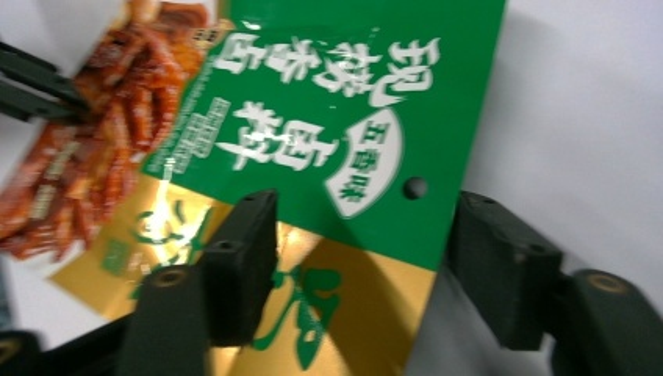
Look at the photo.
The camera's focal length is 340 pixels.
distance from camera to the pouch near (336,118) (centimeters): 13
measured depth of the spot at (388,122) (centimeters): 12
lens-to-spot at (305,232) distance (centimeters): 12
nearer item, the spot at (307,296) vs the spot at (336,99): spot at (307,296)
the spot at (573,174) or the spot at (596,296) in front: spot at (596,296)
